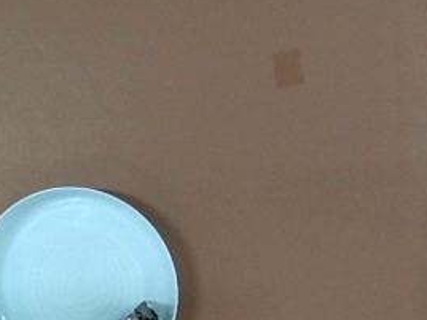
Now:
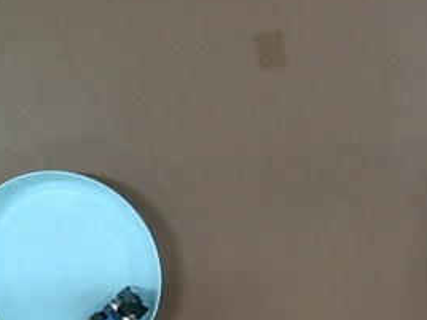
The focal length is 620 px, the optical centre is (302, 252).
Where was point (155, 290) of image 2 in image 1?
[171, 305]
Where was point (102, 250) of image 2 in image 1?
[119, 265]
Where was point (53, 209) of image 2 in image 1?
[70, 224]
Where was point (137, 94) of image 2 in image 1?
[156, 111]
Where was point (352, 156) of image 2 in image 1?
[368, 173]
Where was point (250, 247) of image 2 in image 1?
[266, 263]
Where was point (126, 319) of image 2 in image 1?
out of view
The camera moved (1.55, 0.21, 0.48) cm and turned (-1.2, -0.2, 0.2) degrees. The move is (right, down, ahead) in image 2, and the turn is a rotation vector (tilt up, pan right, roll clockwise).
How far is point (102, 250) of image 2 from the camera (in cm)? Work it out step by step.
Match in image 1: (119, 265)
Lens distortion: small
With the camera's turn undone = (119, 265) rotated by (1.2, 0.2, -0.2) degrees = (121, 253)
Disparity in x = 121 - 102 = 19 px
Pixels from centre = 121 - 302 = -181 px
Depth = (focal length * move right - pixels from centre * move ahead) / disparity = (620 * 1.55 - (-181) * 0.48) / 19 = (961 - (-86.88)) / 19 = 1047.88 / 19 = 55.2 cm
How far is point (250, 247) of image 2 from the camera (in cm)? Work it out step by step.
Match in image 1: (266, 263)
Lens distortion: small
With the camera's turn undone = (266, 263) rotated by (1.2, 0.2, -0.2) degrees = (268, 250)
Disparity in x = 268 - 250 = 18 px
Pixels from centre = 268 - 302 = -34 px
Depth = (focal length * move right - pixels from centre * move ahead) / disparity = (620 * 1.55 - (-34) * 0.48) / 18 = (961 - (-16.32)) / 18 = 977.32 / 18 = 54.3 cm
